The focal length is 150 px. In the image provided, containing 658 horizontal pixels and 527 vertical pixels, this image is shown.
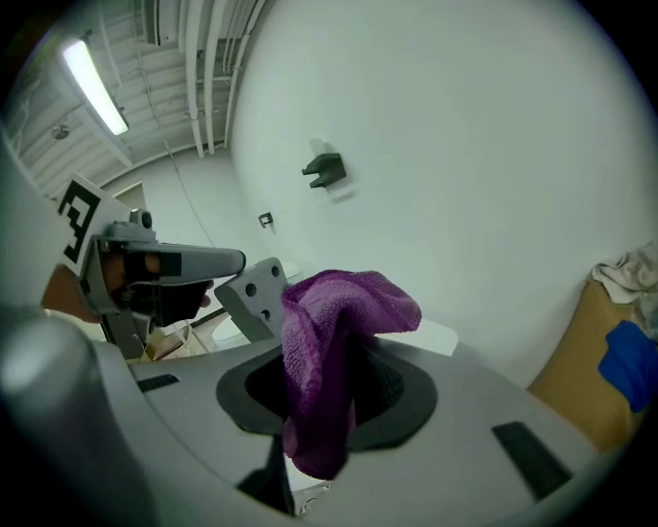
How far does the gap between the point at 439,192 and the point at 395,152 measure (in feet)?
0.572

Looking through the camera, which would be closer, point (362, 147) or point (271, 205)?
point (362, 147)

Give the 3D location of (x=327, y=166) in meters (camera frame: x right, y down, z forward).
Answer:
(-0.015, -0.384, 0.577)

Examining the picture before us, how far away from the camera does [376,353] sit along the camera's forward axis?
0.076 m

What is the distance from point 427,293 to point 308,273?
3.088 feet

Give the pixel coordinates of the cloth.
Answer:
[330,339]

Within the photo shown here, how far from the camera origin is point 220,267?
0.401 ft

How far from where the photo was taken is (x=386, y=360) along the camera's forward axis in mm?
70

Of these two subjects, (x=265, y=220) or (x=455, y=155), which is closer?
(x=455, y=155)

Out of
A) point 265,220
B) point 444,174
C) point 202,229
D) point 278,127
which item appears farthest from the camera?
point 202,229

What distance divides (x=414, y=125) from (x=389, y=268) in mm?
490

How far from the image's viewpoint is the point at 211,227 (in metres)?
2.061

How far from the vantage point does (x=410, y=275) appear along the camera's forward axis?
0.533 meters

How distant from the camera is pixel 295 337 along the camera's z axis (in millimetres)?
77

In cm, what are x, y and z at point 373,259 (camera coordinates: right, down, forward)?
(18.2, -0.4, 65.3)

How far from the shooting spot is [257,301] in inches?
5.25

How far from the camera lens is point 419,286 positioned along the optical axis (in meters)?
0.517

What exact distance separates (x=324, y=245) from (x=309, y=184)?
372mm
